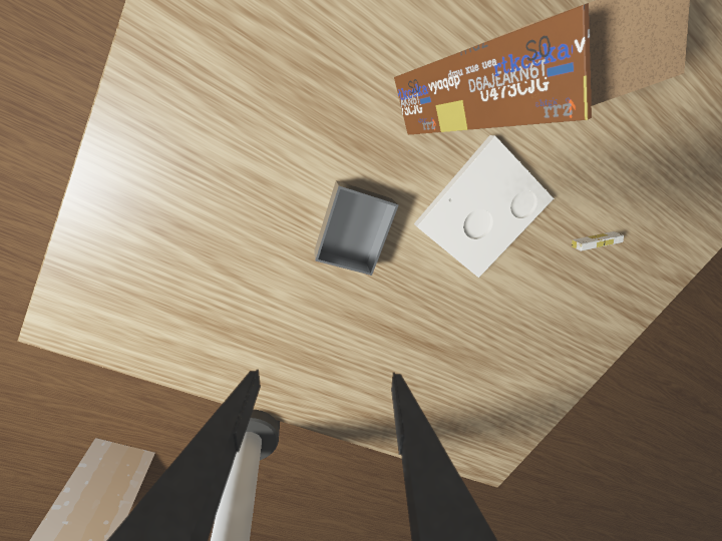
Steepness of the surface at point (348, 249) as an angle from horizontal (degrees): 0
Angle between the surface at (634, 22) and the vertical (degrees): 90
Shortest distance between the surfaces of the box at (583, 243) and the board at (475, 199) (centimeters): 7.8
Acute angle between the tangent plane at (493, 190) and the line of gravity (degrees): 90
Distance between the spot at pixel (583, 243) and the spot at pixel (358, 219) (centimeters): 30.4
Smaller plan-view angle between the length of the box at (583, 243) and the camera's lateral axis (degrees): 9
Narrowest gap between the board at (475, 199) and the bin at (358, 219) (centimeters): 3.9
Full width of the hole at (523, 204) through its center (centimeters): 3.5
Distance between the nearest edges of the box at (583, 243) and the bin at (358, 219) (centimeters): 26.6
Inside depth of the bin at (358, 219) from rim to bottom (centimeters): 3.3
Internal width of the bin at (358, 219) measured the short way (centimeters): 6.6
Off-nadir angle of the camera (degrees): 25
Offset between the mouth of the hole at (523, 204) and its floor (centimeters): 0.6
